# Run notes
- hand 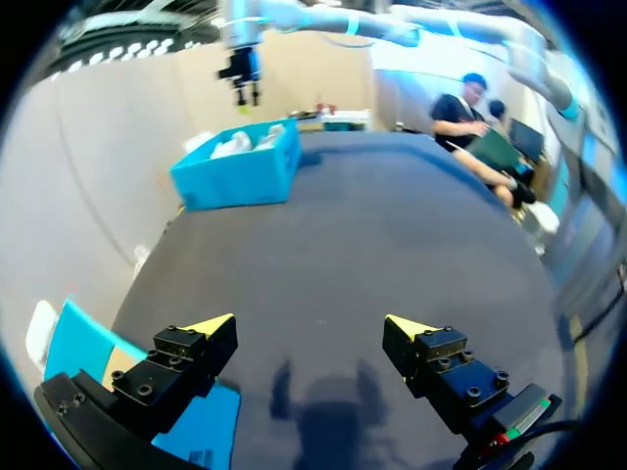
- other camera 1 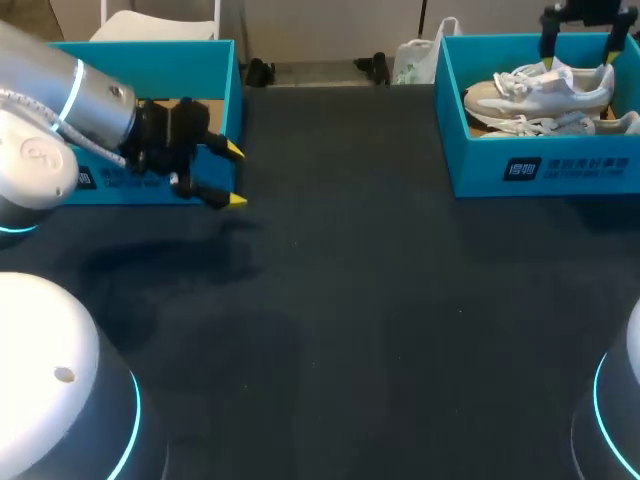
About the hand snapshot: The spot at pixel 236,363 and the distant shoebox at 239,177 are 383 millimetres apart.
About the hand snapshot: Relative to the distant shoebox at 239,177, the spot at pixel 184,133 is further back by 1393 millimetres.
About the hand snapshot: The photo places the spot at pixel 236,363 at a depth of 228 millimetres.
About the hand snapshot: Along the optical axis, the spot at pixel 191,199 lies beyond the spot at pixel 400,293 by 204 millimetres.
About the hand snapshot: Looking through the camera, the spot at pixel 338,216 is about 431 millimetres away.
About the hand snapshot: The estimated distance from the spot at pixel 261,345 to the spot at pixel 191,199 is 433 millimetres.
